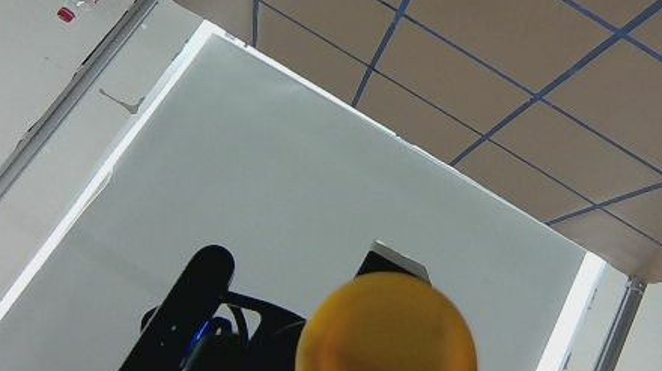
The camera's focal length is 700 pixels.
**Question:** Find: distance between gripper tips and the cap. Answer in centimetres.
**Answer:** around 1.6 centimeters

